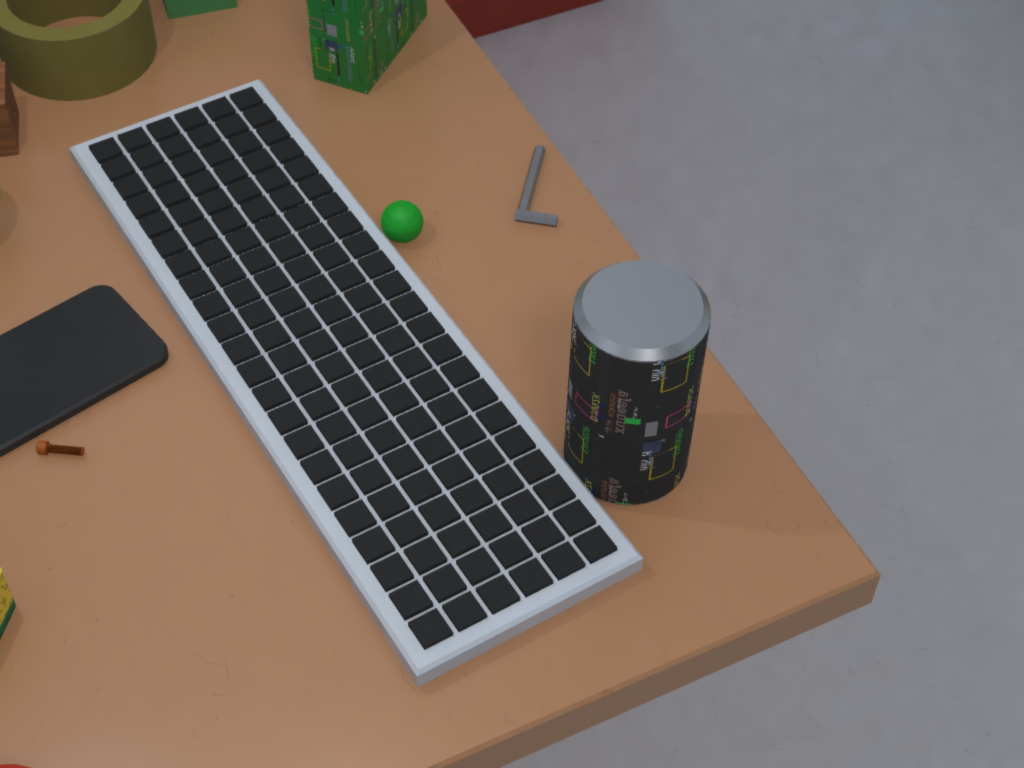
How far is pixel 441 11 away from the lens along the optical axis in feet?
3.672

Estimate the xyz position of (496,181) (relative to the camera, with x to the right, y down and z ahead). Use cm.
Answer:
(-1.0, -12.5, 100.9)

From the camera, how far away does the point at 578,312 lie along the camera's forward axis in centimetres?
77.5

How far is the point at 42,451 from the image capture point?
860 millimetres

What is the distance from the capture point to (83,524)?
0.837m

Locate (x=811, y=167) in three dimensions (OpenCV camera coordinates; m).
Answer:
(0.410, -0.297, 2.231)

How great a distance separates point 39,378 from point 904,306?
1401mm

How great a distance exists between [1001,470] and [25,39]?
1280 millimetres

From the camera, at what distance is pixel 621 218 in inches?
85.03

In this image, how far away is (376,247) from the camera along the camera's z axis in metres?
0.946

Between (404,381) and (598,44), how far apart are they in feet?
5.262

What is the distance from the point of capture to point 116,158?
0.992m

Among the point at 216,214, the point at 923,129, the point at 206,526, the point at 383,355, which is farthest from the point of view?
the point at 923,129

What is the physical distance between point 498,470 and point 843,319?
4.214ft

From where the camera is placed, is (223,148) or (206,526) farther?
(223,148)

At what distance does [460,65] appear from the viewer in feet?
3.549

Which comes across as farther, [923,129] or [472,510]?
[923,129]

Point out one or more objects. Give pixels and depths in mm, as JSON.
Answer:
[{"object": "hex key", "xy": [529, 192], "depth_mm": 993}, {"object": "ball", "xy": [402, 221], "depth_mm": 954}]
